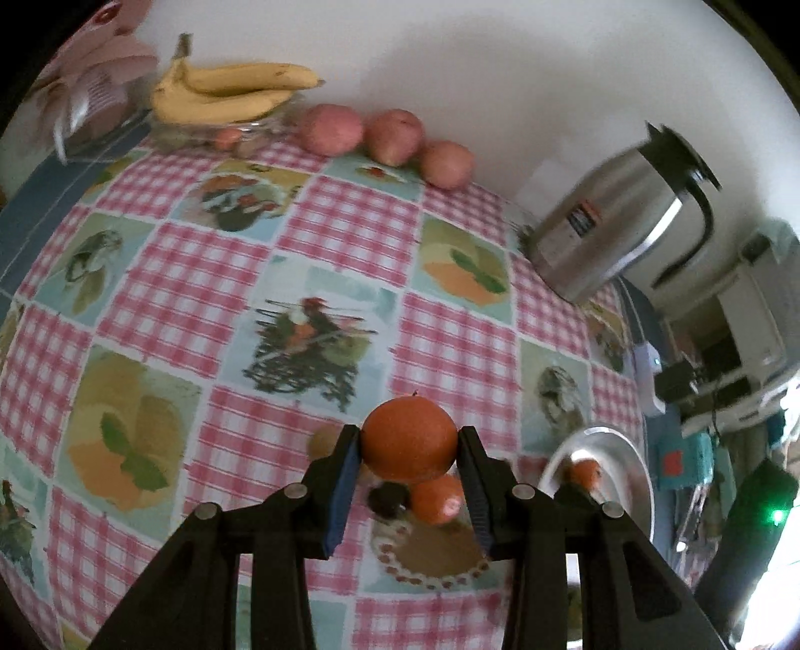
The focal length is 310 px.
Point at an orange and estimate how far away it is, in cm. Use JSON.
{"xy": [409, 436], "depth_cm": 10.8}
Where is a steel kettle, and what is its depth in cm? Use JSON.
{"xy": [623, 204], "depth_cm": 25.0}
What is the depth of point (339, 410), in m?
0.205
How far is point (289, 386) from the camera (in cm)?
19.9
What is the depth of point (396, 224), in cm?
29.6
